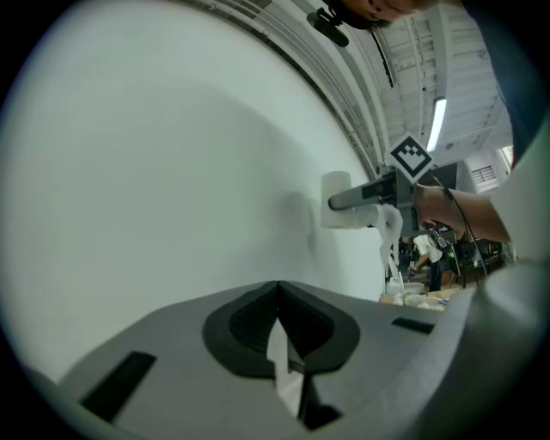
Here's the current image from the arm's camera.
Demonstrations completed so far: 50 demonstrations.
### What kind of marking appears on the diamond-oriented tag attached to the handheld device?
A black-and-white square pattern

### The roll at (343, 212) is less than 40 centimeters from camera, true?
Yep.

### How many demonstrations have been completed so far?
So far, 50 demonstrations have been completed.

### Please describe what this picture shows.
A fisheye view from a gripper shows a person's hand operating another gripping device next to a white roll, in front of a broad pale surface.

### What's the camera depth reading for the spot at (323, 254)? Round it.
27 centimeters.

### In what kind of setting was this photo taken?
It was taken in an indoor workspace with a high ceiling and a bright elongated light.

